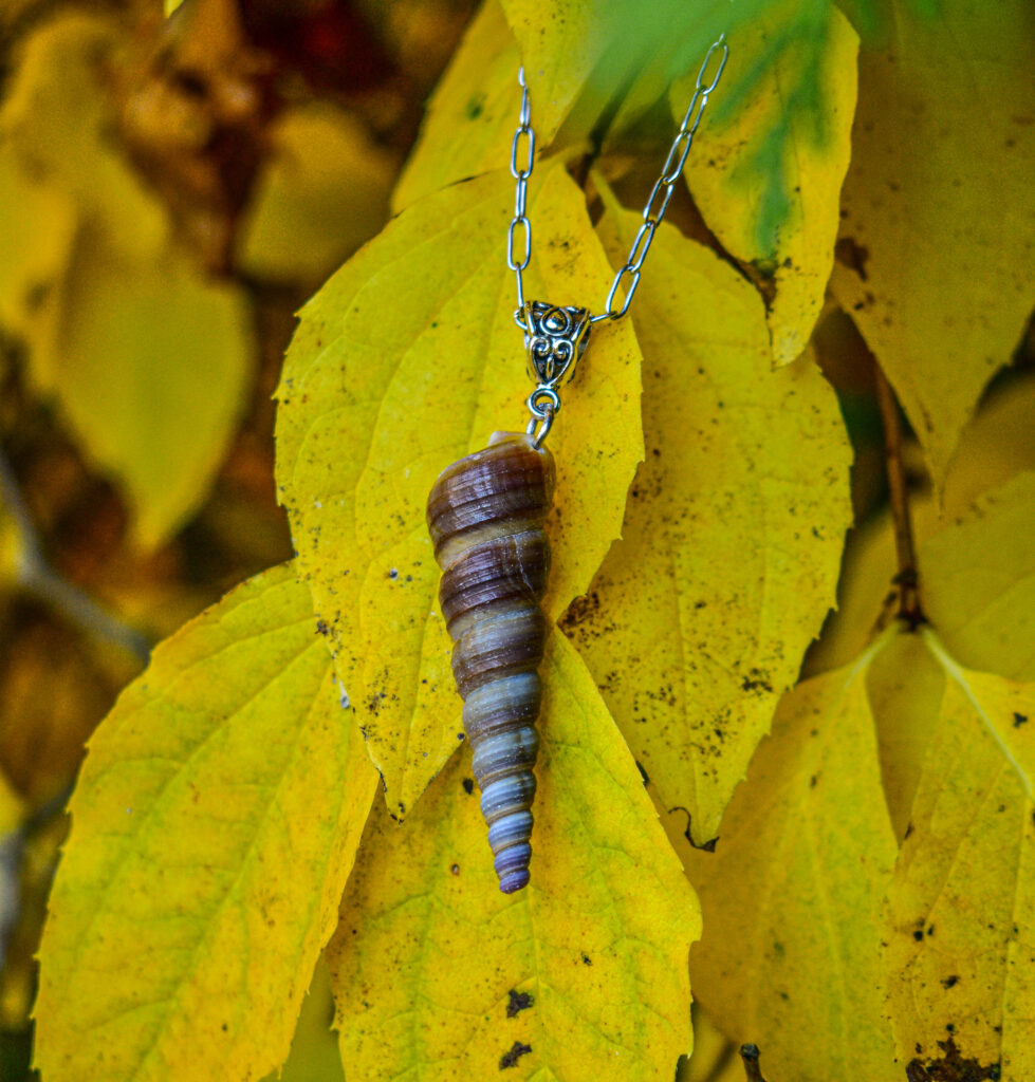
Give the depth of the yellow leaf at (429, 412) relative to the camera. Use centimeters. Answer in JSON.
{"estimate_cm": 19.5}
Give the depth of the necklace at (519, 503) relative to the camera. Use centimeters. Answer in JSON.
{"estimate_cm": 18.8}
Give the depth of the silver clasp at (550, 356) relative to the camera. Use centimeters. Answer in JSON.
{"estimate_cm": 19.7}
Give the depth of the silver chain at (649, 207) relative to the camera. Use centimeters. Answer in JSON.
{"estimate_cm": 20.2}
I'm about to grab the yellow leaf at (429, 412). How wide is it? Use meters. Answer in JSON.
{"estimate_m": 0.044}
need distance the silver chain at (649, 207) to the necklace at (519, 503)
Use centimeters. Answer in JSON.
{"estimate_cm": 4.5}
